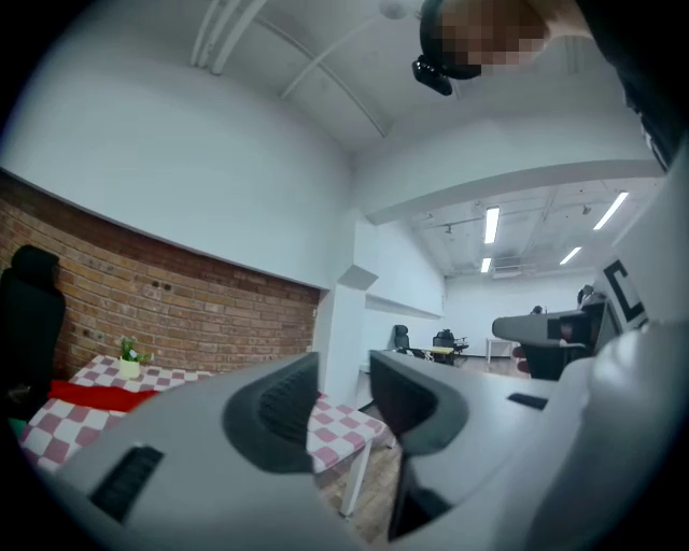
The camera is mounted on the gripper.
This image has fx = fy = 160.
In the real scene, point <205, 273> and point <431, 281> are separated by 4.21 m, point to point.
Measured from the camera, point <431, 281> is 3.76 m away.
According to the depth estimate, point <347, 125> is 1.36 m from the camera.
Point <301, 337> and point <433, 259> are 4.20 m apart.
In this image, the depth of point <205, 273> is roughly 0.77 m.
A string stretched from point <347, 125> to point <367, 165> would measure 0.49 m.
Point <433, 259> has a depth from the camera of 4.20 m.
